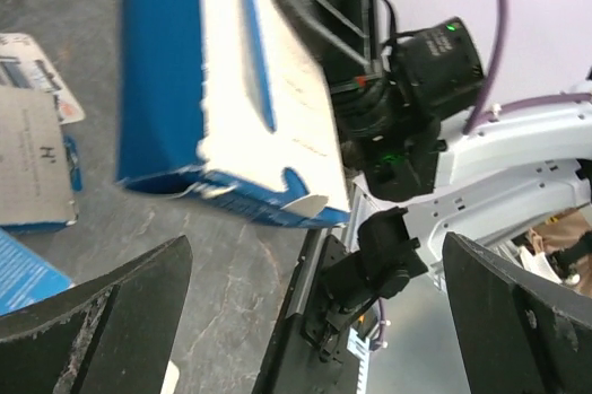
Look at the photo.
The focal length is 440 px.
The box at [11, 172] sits two hundred eighty-two millimetres from the gripper's fingertips.
